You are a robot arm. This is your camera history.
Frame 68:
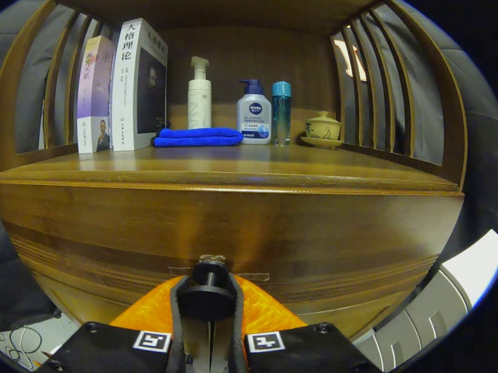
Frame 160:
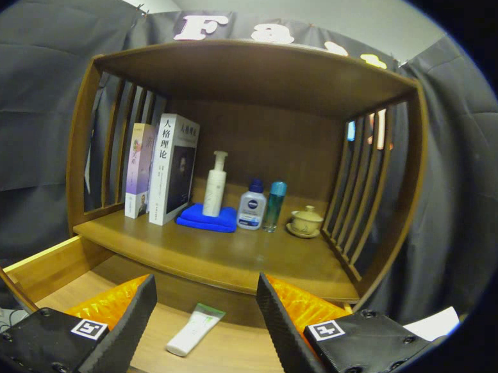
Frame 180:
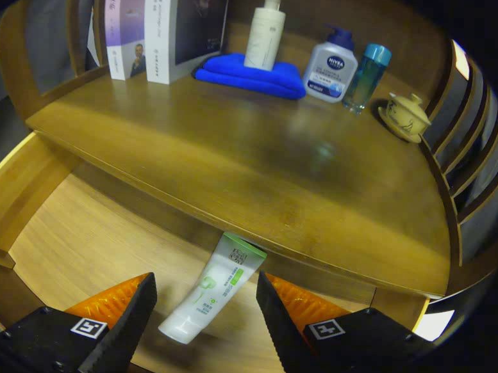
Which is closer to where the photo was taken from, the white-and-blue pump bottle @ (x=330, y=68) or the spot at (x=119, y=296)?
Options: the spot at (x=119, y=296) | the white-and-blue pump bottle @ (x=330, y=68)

the spot at (x=119, y=296)

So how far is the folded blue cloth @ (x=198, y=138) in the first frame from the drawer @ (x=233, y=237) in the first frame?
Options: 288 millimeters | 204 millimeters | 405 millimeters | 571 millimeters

204 millimeters

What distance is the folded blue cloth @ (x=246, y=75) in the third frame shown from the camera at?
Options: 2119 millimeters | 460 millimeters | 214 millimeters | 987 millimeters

214 millimeters

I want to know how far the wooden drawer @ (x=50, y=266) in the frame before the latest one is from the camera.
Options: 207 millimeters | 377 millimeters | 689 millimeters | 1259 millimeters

207 millimeters

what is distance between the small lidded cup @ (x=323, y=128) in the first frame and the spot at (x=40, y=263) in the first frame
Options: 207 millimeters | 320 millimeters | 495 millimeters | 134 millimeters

495 millimeters

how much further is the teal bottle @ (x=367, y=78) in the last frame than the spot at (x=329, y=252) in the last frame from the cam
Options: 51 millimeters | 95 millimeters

95 millimeters

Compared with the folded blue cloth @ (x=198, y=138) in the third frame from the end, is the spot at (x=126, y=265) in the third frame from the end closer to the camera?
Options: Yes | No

Yes

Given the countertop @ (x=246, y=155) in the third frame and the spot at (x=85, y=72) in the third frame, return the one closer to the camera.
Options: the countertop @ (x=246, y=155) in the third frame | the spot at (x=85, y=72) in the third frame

the countertop @ (x=246, y=155) in the third frame

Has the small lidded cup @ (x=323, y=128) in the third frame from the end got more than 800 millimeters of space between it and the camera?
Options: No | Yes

No

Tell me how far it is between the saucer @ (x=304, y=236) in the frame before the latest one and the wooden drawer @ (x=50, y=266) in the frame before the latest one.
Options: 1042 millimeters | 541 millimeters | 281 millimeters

541 millimeters

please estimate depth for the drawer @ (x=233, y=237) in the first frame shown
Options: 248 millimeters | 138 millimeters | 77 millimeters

138 millimeters

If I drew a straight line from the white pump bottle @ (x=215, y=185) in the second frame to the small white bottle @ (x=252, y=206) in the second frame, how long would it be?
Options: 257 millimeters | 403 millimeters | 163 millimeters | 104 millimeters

104 millimeters

